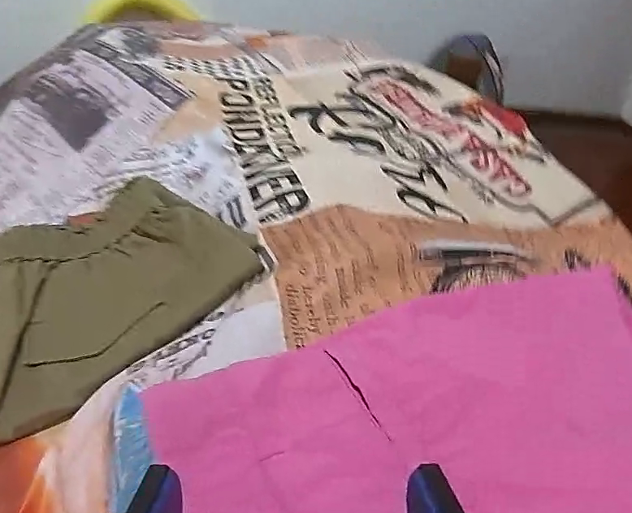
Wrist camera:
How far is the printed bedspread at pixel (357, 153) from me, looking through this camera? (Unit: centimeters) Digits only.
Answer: 48.6
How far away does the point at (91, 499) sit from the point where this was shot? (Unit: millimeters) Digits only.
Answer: 217
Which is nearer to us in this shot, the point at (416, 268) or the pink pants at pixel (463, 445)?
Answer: pink pants at pixel (463, 445)
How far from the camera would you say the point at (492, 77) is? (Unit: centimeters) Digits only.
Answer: 151.4
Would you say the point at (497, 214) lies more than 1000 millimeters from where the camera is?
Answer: No
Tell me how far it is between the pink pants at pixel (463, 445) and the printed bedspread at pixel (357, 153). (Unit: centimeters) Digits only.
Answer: 33.7
